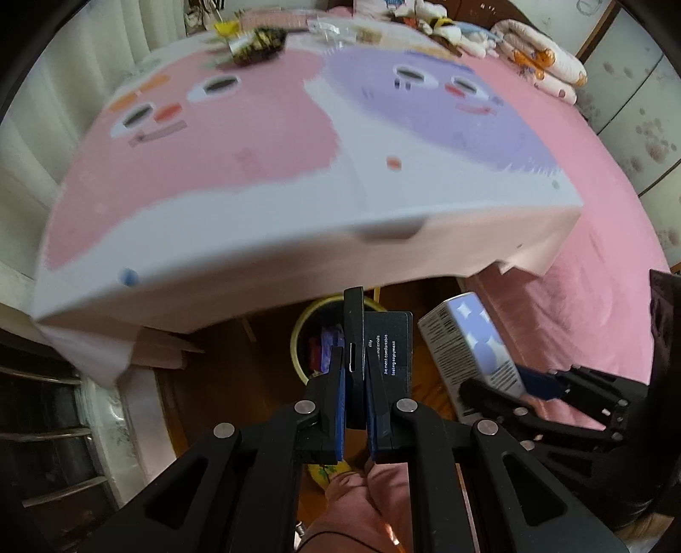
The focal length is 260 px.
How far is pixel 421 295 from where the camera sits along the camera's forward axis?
889 millimetres

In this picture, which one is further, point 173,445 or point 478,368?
point 173,445

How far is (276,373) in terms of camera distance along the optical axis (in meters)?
0.74

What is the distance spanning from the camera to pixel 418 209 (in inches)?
7.55

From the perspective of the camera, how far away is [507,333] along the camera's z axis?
469 mm

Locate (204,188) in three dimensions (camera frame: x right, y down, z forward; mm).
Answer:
(-113, -78, 171)

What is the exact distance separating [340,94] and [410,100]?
0.08m

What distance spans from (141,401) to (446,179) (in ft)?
2.61

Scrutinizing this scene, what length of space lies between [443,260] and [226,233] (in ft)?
0.70

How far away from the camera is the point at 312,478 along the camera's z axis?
25.13 inches

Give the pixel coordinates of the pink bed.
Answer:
(596, 204)

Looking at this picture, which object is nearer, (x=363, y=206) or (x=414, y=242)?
(x=363, y=206)

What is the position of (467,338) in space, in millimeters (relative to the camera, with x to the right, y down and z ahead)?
(74, 32, 155)

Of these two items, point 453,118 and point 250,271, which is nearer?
point 250,271

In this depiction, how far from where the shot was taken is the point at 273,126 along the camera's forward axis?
7.92 inches

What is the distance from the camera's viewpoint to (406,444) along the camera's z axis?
67mm

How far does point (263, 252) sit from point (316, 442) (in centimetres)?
13.2

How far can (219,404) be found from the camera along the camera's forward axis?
0.67m

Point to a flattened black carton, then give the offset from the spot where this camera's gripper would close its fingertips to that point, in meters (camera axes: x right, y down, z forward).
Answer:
[389, 340], offset (0.019, -0.009, -0.003)
